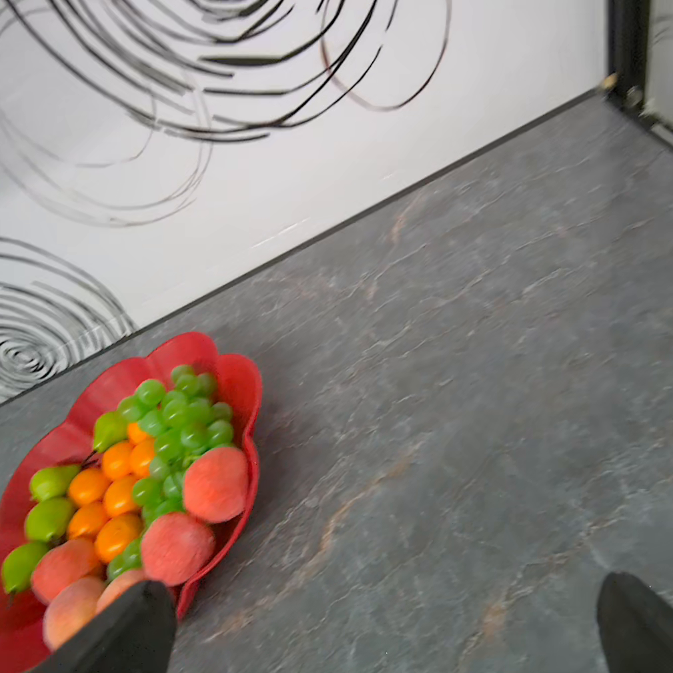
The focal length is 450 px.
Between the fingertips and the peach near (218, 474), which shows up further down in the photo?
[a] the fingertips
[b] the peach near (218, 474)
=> a
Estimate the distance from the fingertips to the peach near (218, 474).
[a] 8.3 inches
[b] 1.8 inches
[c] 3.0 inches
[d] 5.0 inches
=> a
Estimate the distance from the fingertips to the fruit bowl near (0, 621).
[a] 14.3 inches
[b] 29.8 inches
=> a
